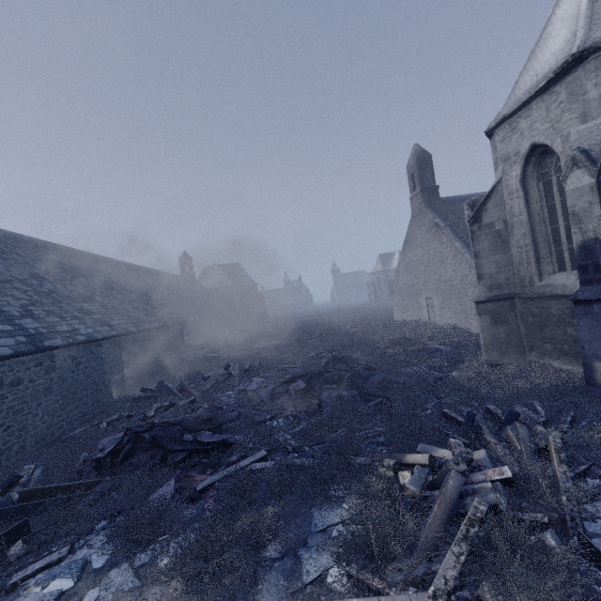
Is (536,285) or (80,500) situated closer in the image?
(80,500)

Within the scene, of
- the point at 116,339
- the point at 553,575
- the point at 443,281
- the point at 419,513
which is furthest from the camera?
the point at 443,281

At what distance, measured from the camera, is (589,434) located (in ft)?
16.1

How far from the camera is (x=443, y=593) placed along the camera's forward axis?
2.78 metres

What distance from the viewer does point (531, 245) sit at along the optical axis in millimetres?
8711

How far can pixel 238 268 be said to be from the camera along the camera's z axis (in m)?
57.6

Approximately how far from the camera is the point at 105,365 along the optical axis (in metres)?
12.4

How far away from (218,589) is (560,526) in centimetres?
372

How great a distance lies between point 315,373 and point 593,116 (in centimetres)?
944

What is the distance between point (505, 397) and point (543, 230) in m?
5.15

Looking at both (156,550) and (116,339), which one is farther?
(116,339)

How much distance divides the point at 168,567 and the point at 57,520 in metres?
2.48

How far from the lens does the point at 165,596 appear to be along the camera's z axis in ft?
10.9

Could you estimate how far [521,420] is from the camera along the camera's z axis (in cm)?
546

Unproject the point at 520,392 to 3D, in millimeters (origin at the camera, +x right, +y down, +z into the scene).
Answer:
(5090, 2138, 6945)

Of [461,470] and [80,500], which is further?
[80,500]

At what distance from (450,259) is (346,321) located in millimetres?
17949

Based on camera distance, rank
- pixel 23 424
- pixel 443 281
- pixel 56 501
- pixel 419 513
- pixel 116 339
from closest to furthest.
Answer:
pixel 419 513 < pixel 56 501 < pixel 23 424 < pixel 116 339 < pixel 443 281

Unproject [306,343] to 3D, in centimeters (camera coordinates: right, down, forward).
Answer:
(45, 315, 2212)

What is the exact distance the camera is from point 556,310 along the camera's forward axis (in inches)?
317

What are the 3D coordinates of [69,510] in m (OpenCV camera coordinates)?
(-3.65, 3.33, 4.76)

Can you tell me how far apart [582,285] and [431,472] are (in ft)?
17.3

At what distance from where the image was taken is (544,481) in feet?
13.3
